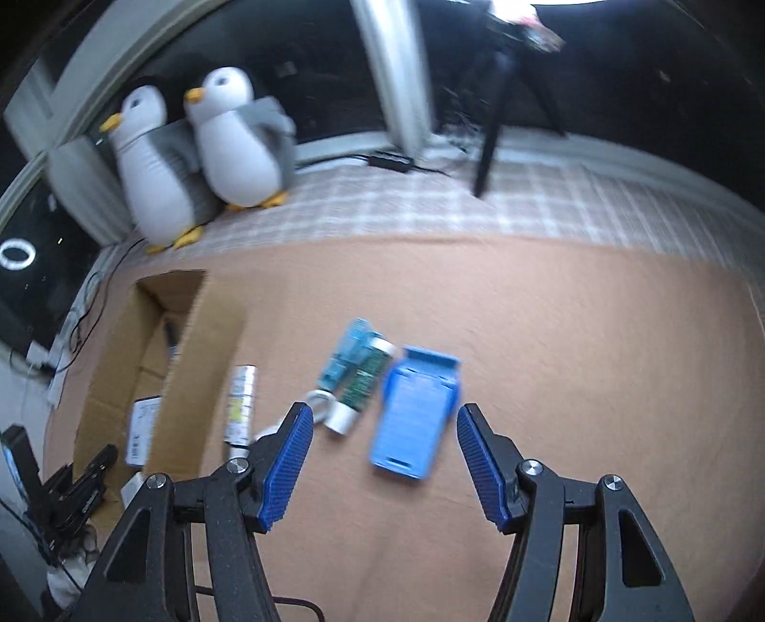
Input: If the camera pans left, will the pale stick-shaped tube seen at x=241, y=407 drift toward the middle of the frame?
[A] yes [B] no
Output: A
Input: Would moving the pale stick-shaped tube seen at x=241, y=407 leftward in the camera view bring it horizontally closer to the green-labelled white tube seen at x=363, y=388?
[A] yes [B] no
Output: B
